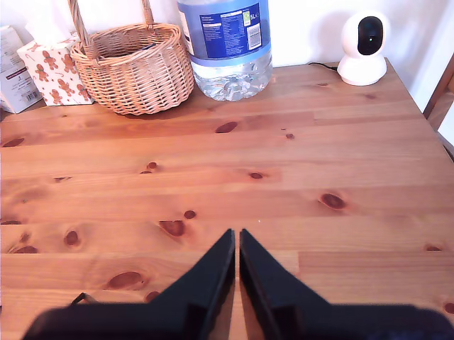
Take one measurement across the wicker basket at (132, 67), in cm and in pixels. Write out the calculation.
True size ≈ 20.4 cm
Edge pixels: (72, 59), (187, 54)
Apparent size = √((187 - 72)² + (59 - 54)²) = 115 px
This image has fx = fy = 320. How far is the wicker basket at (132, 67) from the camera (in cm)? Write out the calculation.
Distance = focal length × true size / apparent size = 320 × 20.4 / 115 = 56.8 cm
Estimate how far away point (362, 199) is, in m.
0.391
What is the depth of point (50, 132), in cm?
63.3
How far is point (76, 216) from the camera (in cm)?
44.1
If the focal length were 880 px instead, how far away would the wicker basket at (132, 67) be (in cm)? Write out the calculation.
Distance = focal length × true size / apparent size = 880 × 20.4 / 115 = 156.1 cm
